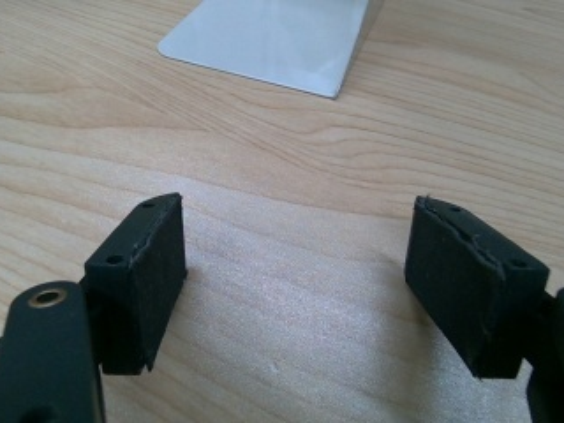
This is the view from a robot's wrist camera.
Determine whether point (228, 138) is positioned farther from the camera than point (178, 339).
Yes.
Determine whether point (240, 127) is positioned farther from the camera than point (277, 30).
No.
Range to point (434, 348)? Give it in centimetres.
Point (434, 348) appears at a camera distance of 9.7 centimeters.
Estimate how far from the lens point (400, 252) is. Give it in centimetres.
In this image, the depth of point (400, 252) is roughly 11.3 centimeters.
how far between point (272, 221) and point (240, 127)
Give it in centimetres.
Measured in 3D, the distance from point (272, 221) to point (240, 127) is 4.3 centimeters.
